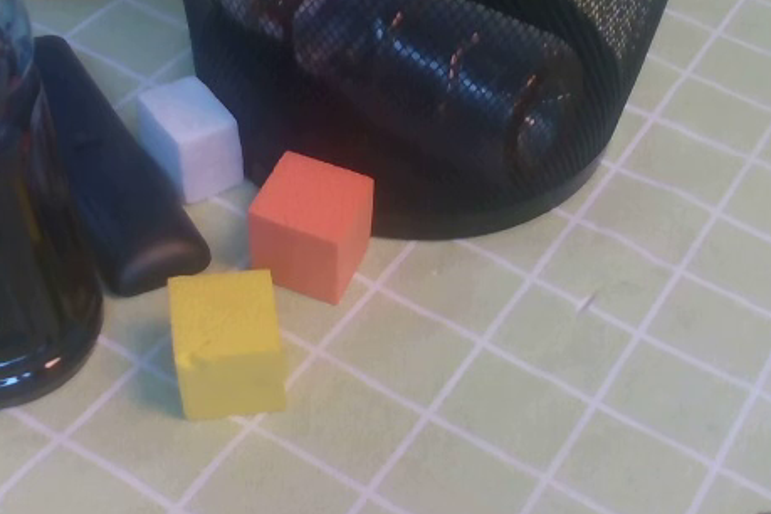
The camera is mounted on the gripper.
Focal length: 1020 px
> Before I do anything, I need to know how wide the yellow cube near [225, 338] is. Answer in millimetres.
35 mm
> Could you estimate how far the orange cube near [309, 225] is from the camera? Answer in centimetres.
37.3 cm
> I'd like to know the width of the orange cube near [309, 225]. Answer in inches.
2.0 in
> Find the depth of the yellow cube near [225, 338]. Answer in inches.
13.3 in
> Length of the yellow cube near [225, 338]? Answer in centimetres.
5.0 cm
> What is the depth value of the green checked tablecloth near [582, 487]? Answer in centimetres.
36.0 cm
